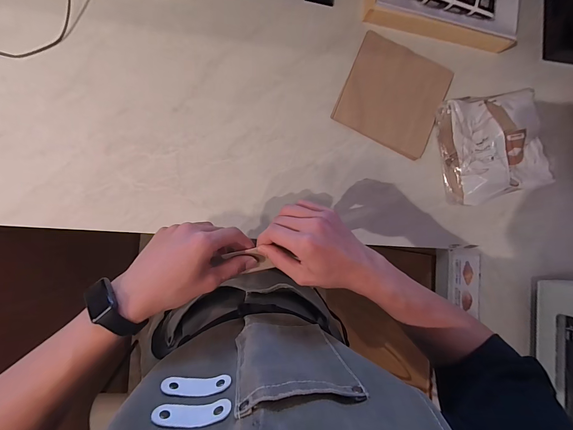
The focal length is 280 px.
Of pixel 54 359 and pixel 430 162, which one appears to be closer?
pixel 54 359

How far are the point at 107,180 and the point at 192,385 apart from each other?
0.393 m

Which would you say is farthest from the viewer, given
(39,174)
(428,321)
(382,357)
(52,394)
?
(382,357)

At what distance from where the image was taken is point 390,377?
0.261m

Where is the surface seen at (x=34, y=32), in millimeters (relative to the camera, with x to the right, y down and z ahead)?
(-442, -320, 467)

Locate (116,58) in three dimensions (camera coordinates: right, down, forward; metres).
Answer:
(-0.310, -0.283, 0.488)

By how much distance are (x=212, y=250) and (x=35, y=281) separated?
57.5 centimetres

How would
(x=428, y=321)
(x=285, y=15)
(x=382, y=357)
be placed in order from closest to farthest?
1. (x=428, y=321)
2. (x=285, y=15)
3. (x=382, y=357)

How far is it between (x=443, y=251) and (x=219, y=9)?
67.8cm

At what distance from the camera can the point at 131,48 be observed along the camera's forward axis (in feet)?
1.619

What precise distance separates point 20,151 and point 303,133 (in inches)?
19.72

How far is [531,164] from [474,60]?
25.0 cm

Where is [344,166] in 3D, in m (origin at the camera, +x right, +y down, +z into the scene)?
(0.118, -0.100, 0.564)

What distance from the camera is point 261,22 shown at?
1.788 feet

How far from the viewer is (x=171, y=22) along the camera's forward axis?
1.678ft

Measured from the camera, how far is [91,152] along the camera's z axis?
0.482 metres

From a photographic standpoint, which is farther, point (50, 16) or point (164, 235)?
point (50, 16)

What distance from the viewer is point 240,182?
52.6 cm

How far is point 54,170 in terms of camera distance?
1.535 ft

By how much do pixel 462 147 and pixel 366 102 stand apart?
0.204m

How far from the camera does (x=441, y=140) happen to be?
1.907 feet

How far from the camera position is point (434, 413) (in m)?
0.219

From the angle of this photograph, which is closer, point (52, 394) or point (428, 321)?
point (52, 394)
